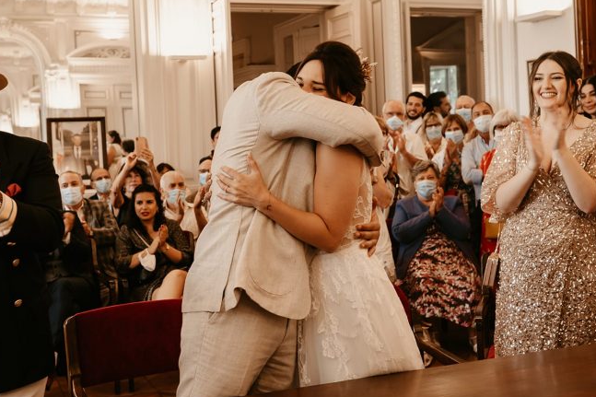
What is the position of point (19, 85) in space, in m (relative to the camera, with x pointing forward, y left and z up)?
(9.18, 3.25, 1.32)

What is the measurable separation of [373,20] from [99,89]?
3.15m

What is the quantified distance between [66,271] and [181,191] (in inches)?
47.9

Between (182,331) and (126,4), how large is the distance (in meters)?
7.49

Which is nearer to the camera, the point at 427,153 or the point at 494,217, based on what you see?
the point at 494,217

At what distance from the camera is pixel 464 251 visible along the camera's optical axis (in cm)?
497

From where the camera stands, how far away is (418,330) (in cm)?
322

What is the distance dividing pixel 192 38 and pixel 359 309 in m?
6.62

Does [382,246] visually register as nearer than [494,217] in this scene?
No

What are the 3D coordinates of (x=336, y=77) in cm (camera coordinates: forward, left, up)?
(189, -9, 29)

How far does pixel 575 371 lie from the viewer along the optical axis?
5.98 feet

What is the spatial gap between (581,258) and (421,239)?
2.08 meters

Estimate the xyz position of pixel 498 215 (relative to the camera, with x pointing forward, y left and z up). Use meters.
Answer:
(3.03, -0.76, -0.06)

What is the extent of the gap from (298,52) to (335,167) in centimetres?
879

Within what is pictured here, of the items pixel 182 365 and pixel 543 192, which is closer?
pixel 182 365

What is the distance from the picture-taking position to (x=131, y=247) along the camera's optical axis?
15.6ft

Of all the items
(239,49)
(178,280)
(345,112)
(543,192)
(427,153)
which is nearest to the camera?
(345,112)

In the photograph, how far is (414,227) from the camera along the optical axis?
4.89m

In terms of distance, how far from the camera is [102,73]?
29.2 ft

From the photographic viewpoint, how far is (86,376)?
2291 millimetres

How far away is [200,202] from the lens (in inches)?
201

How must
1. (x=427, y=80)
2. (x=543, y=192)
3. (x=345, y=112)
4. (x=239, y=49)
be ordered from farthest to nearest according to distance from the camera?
1. (x=239, y=49)
2. (x=427, y=80)
3. (x=543, y=192)
4. (x=345, y=112)

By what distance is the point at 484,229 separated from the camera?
203 inches
